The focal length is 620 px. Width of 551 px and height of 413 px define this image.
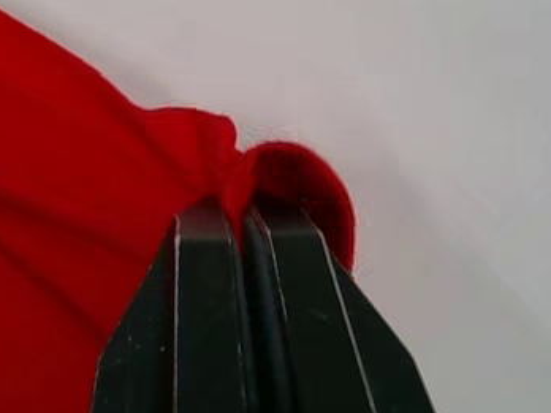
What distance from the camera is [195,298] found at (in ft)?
0.218

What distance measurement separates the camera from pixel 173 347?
0.063m

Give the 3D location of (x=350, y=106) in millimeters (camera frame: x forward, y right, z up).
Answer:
(124, 15, 20)

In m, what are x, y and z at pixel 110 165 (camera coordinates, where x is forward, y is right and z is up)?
(0.118, -0.032, 0.008)

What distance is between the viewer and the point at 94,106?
0.123 meters

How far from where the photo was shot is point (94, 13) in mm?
133

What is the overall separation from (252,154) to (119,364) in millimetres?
48

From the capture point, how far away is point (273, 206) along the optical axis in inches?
3.25

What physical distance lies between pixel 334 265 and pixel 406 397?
0.63 inches

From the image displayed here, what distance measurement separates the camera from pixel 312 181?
108 mm

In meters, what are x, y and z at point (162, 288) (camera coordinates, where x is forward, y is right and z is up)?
(0.070, -0.013, -0.009)

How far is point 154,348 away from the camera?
6.4cm

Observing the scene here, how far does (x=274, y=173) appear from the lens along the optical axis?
10.6 cm

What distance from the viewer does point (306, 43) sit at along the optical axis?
0.412ft

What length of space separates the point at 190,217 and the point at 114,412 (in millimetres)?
30
